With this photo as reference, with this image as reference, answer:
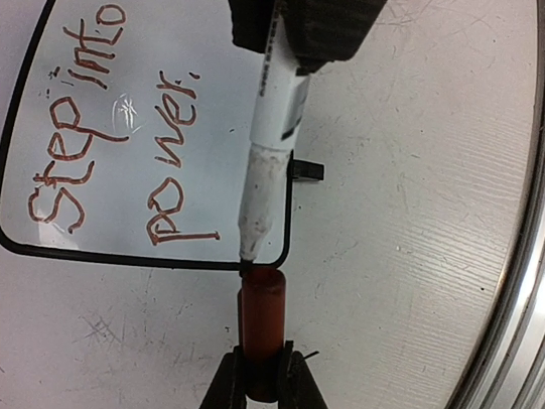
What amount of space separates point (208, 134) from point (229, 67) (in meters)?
0.059

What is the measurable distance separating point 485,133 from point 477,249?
0.340 ft

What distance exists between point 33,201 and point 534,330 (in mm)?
364

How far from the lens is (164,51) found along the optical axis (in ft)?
0.692

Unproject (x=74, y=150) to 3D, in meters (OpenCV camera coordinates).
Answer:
(-0.112, -0.029, 0.170)

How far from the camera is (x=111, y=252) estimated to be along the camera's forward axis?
180 mm

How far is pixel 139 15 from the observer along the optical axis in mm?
198

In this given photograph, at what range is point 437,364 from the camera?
242mm

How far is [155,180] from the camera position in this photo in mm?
203

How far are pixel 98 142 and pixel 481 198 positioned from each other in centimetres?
29.1

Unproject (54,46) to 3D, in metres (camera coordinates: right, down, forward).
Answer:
(-0.129, -0.092, 0.161)

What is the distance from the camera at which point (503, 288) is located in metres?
0.237

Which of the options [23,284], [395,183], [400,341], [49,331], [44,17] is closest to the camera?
[44,17]

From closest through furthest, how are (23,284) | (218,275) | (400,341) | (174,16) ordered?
(174,16), (400,341), (218,275), (23,284)

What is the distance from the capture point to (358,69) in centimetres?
30.7

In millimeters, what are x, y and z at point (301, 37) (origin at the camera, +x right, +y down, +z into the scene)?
(5, -28, 53)

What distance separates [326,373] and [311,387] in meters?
0.221

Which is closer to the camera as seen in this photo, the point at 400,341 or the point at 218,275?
the point at 400,341

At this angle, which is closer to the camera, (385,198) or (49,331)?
(385,198)

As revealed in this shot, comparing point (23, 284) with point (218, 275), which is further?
point (23, 284)

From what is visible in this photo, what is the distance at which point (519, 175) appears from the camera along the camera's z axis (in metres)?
0.249

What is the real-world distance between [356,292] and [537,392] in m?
0.191

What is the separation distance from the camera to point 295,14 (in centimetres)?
5.1
